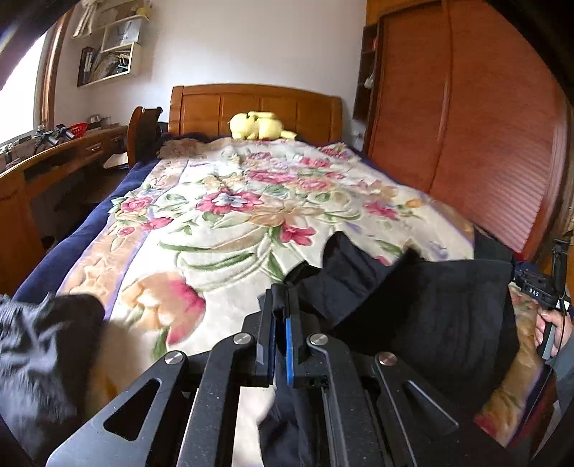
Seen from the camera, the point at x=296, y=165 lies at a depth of 112.1 cm.
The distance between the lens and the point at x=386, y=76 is 112.3 cm.
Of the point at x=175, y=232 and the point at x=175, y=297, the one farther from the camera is the point at x=175, y=232.
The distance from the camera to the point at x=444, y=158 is 83.8 cm.
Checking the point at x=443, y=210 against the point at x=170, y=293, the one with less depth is the point at x=170, y=293.
